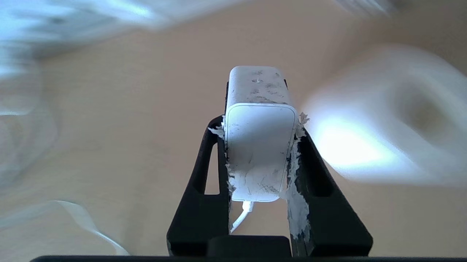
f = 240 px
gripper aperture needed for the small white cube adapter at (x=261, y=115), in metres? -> 0.029 metres
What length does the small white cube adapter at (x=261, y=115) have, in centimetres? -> 6.7 centimetres
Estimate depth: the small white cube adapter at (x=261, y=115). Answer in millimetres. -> 94 millimetres
